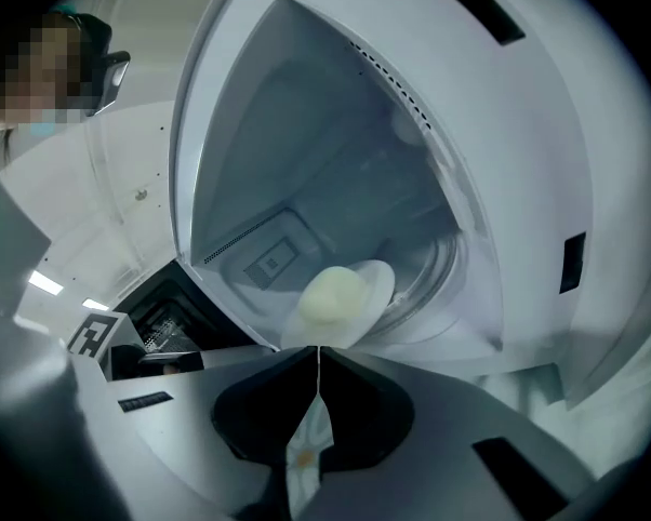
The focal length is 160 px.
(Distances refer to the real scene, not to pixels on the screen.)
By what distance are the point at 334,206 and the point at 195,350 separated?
14.15 inches

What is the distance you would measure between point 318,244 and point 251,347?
10.45 inches

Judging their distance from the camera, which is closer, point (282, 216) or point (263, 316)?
point (263, 316)

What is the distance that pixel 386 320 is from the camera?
0.429 ft

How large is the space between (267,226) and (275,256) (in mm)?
65

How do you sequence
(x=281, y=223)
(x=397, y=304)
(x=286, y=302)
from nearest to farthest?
(x=397, y=304) → (x=286, y=302) → (x=281, y=223)

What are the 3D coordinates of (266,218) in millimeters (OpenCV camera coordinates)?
(-122, -87, 323)

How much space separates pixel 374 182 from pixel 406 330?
24.7 centimetres

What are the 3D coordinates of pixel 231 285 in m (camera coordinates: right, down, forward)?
(-0.150, 0.040, 0.240)

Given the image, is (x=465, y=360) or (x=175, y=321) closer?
(x=465, y=360)

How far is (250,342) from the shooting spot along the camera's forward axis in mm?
233

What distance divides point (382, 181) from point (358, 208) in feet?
0.234

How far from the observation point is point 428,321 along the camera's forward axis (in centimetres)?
10.4

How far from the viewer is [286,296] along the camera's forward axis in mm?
306

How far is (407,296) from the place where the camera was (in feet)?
0.440

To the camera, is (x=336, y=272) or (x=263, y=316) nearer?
(x=336, y=272)

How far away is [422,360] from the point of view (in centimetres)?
9.2

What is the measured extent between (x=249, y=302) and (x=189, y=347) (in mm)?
118

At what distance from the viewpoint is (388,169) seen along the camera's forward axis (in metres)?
0.241

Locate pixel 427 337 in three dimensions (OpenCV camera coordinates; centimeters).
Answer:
(7.2, 5.3, 9.7)

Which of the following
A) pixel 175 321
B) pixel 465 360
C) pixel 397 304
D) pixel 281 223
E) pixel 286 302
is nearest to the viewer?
pixel 465 360

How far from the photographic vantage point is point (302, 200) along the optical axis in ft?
1.188

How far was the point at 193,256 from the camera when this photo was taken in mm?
190
